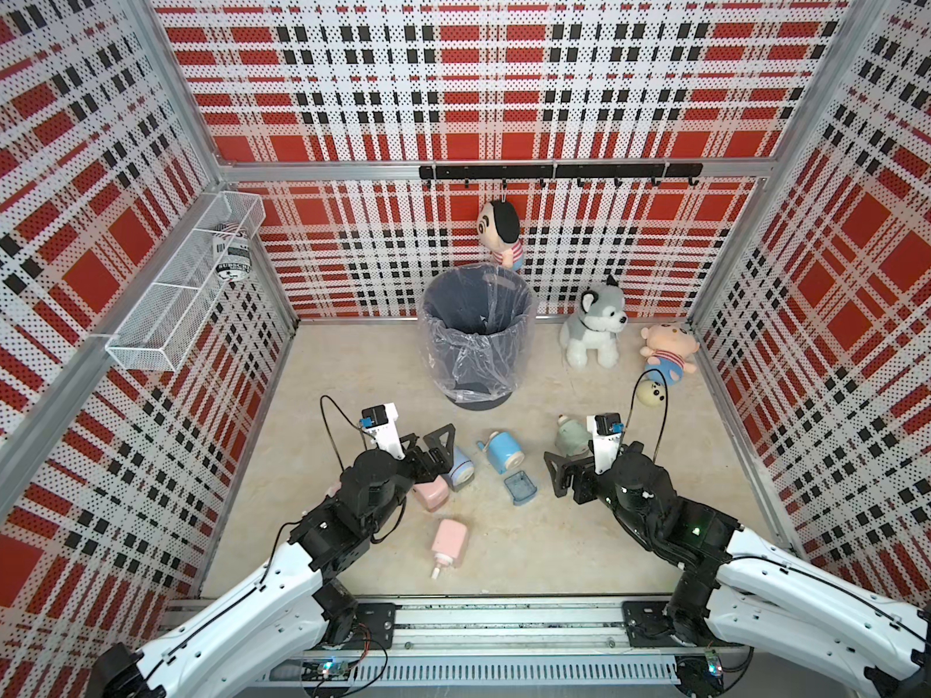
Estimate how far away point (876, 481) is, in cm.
72.2
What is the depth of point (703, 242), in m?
1.086
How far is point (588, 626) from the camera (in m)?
0.762
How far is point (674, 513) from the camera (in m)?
0.576
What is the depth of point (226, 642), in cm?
45.2
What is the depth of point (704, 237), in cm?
107.4
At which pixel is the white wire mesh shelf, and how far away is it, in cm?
(203, 263), 81.6 cm
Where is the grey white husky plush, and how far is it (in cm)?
(596, 327), 102.6 cm
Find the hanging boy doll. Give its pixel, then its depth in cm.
(505, 245), 94.6 cm
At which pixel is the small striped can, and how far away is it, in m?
(233, 260), 0.779 m
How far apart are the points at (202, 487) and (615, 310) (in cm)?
98.0
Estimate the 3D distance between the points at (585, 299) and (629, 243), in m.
0.242
